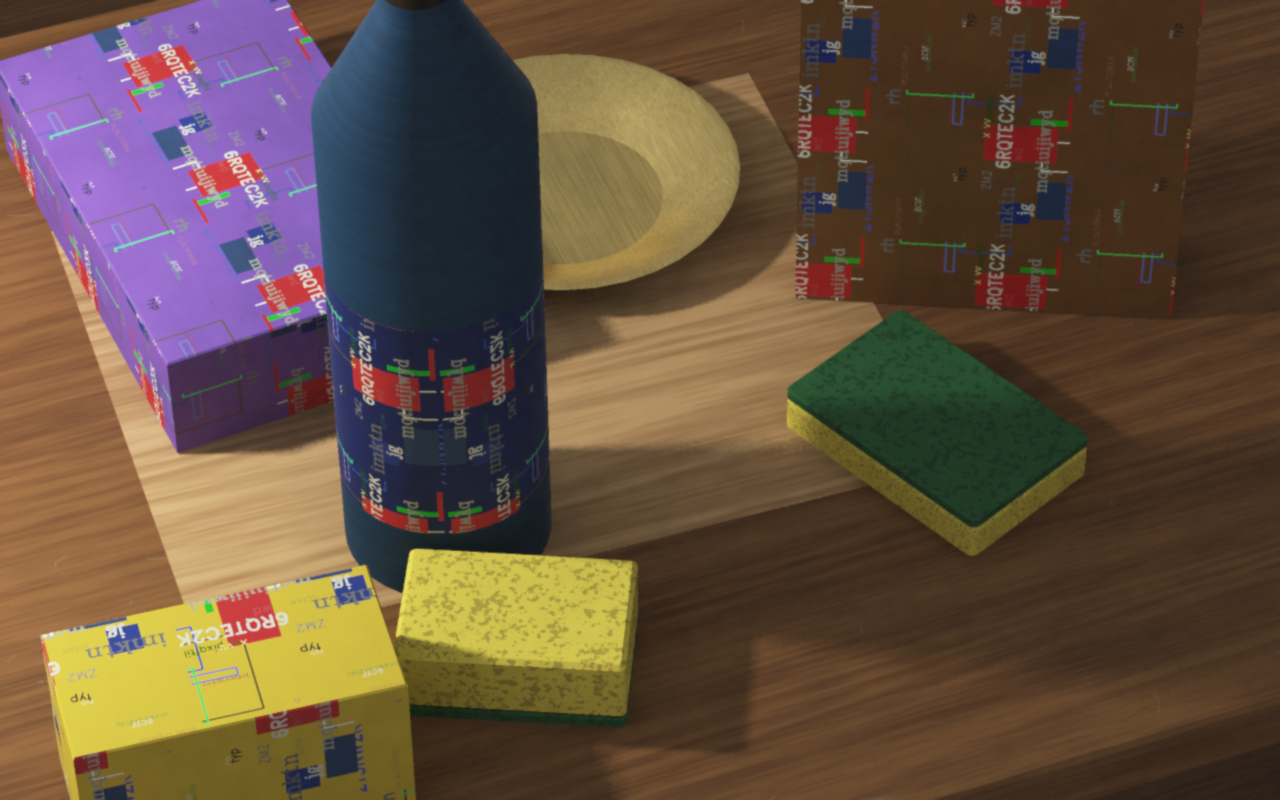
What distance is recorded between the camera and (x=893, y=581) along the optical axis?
1.854 m

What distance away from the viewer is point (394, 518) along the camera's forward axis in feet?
5.973

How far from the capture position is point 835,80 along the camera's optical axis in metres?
1.884

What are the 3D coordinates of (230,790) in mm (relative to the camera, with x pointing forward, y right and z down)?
(1728, -160, 153)

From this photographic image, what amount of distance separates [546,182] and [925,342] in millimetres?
211

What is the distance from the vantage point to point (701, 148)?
2.027 metres

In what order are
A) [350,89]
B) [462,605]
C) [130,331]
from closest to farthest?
[350,89]
[462,605]
[130,331]

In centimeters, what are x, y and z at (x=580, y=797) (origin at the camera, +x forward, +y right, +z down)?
(177.2, -2.4, 15.9)

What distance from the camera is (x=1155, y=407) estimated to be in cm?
192.6

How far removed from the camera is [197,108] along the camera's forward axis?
199.0 centimetres

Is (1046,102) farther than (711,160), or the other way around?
(711,160)

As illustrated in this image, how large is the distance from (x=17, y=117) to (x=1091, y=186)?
487mm

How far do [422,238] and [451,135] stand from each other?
1.82 inches

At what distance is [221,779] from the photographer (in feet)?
5.648

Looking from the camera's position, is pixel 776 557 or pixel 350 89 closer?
pixel 350 89

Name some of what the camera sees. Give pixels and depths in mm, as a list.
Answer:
- sponge [518,637]: 1784 mm

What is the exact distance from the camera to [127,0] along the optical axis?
3.357m

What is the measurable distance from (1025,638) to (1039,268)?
198 millimetres
